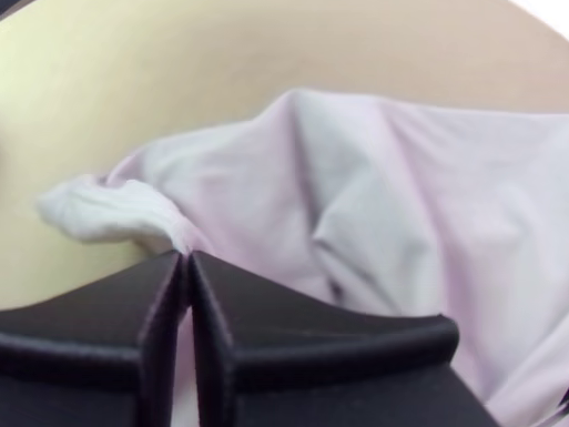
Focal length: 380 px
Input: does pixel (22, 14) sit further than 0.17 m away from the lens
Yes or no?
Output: Yes.
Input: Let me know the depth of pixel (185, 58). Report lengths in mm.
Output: About 325 mm.
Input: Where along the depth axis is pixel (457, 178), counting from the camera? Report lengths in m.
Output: About 0.253 m.
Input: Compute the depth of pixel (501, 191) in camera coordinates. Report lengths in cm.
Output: About 24.7 cm.
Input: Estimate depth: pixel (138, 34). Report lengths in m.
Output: About 0.352 m.
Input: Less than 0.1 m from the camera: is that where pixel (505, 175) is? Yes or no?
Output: No.
